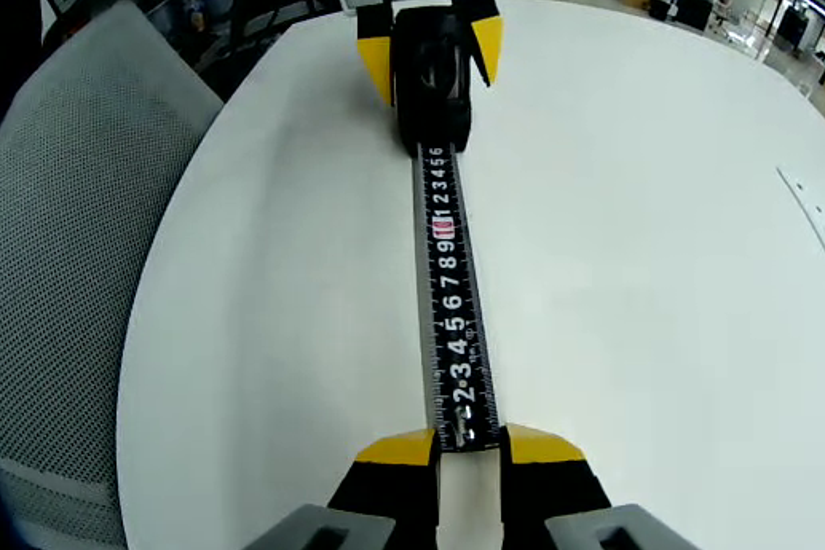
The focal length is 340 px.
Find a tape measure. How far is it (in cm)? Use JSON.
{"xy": [458, 375], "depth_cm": 12.8}
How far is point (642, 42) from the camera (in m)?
0.359
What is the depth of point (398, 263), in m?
0.169
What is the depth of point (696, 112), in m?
0.262
